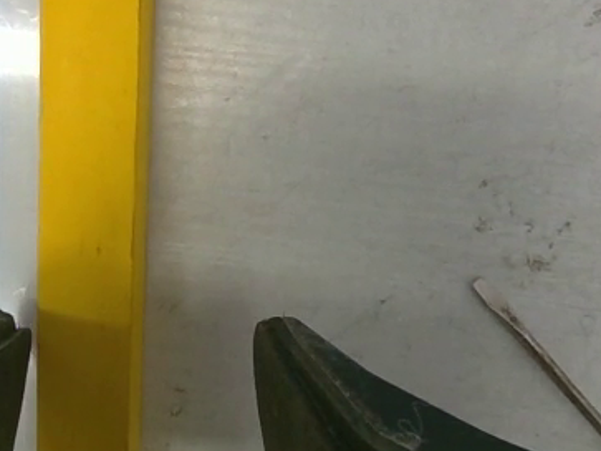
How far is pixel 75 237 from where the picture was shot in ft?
0.452

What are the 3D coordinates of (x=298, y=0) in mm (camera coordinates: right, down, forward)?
(-1, -47, 154)

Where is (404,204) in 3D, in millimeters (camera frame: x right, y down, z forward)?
(21, -4, 162)

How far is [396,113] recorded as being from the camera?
159 millimetres

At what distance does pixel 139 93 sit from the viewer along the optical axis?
137 mm

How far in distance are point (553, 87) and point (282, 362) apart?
0.084 m

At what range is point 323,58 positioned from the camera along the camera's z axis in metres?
0.156

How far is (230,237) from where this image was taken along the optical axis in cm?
16.0

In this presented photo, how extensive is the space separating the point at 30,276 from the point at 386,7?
9.6 cm

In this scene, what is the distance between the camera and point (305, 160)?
159 mm

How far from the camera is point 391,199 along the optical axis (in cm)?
16.1

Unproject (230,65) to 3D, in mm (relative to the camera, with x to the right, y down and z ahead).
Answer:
(-15, -34, 154)

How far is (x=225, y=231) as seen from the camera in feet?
0.523

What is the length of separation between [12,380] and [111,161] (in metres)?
0.047

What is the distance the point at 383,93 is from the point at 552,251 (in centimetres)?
4.9

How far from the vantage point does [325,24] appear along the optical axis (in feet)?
0.509

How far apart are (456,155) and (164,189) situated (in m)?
0.062

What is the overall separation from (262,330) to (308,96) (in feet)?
0.166
